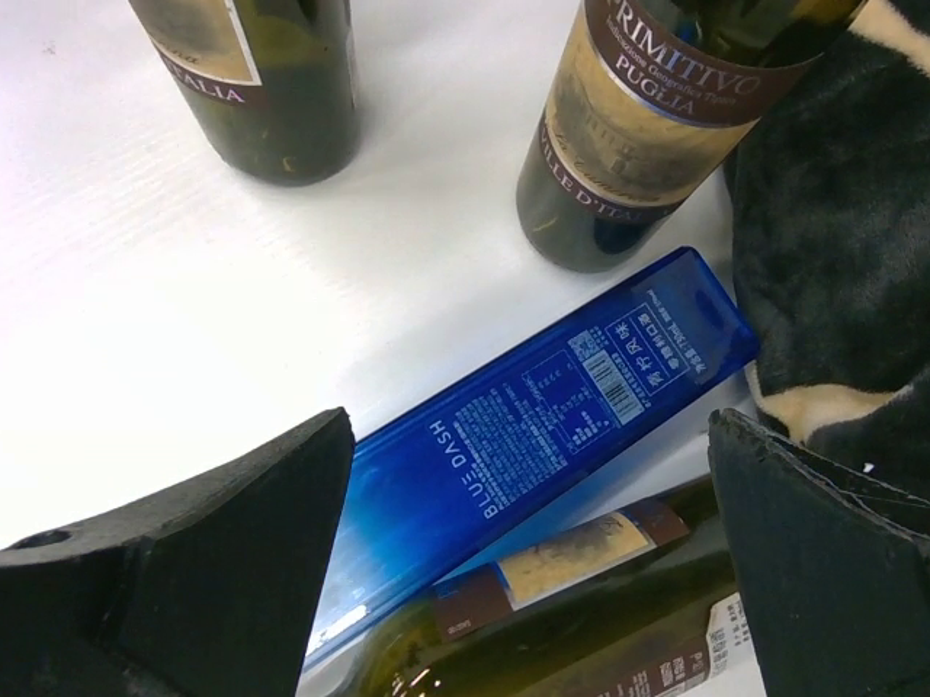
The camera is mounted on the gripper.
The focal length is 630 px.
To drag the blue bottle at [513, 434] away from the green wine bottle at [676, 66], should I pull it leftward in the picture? yes
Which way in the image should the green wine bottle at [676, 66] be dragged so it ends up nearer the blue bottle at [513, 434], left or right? left
